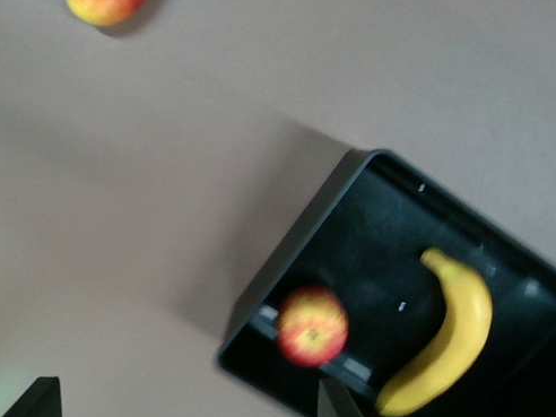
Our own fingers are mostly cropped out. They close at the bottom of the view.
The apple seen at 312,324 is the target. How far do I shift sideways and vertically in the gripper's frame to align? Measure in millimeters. right by 100 mm, down by 43 mm
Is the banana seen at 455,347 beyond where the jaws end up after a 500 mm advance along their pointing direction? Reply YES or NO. NO
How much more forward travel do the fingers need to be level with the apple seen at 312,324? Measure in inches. 9.7 in
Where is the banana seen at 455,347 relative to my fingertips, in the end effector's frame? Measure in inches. right by 9.9 in, down by 2.9 in, forward by 10.7 in
